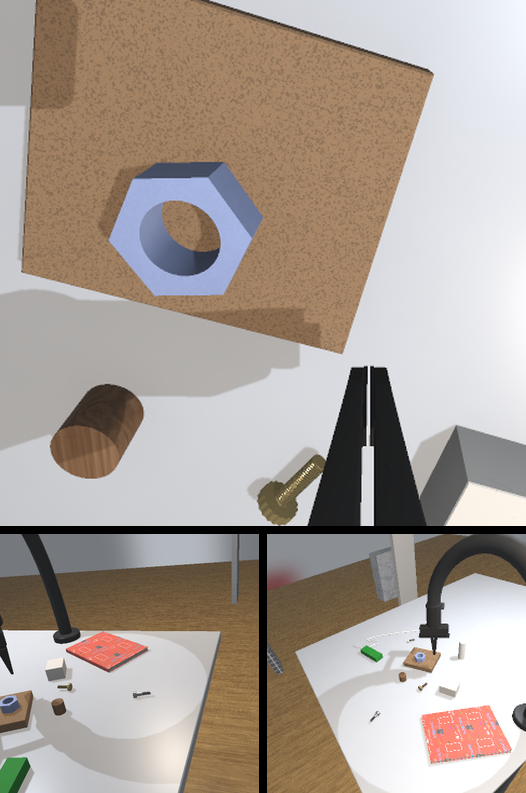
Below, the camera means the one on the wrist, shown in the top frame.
The box at (212, 103) is how far from the camera? A rough figure will do. Reply in plain English.
Close to 183 mm.
I want to know how far the bolt at (283, 495) is from the camera. A rough figure will do. Reply in plain English.
Somewhere near 254 mm.
please estimate depth for the block at (502, 502)
A rough figure will do. Reply in plain English.
It's roughly 210 mm from the lens.
For this image, determine the depth of the nut at (162, 251). A rough figure will do. Reply in plain English.
Somewhere near 194 mm.
